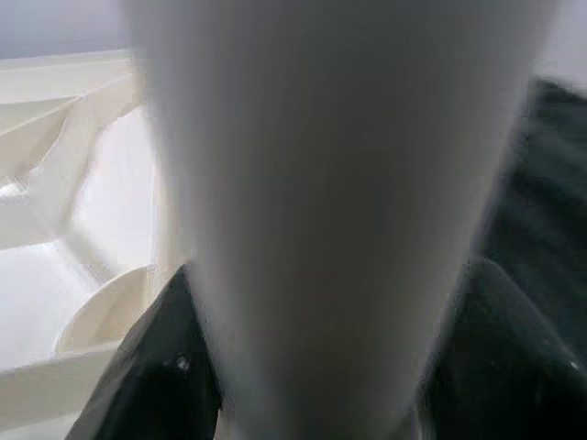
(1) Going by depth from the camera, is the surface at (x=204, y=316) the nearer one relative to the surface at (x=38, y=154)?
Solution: Yes.
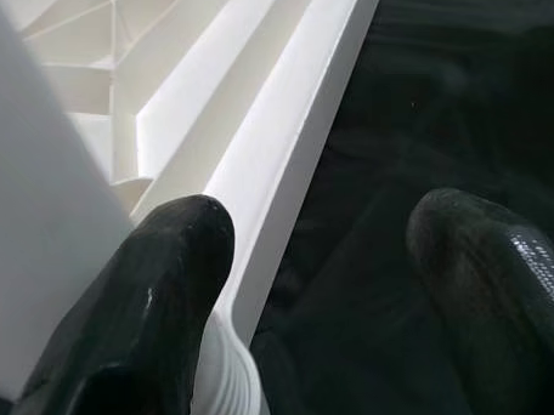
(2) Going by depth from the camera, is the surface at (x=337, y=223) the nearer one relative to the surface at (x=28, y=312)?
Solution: No.
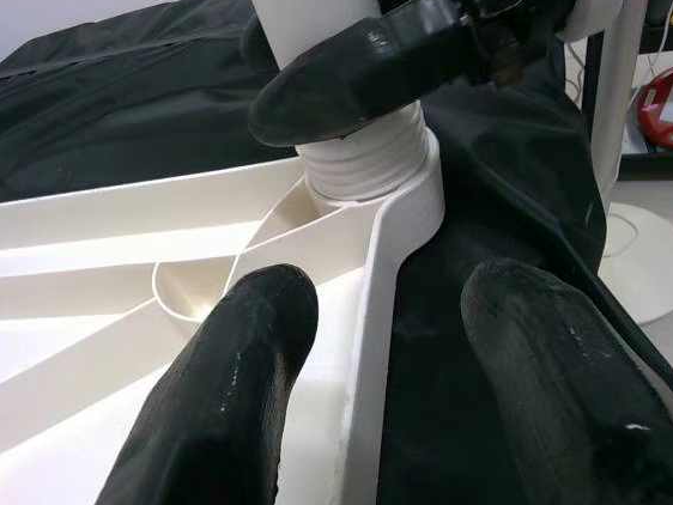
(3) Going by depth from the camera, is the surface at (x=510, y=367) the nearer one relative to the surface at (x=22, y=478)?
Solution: Yes.
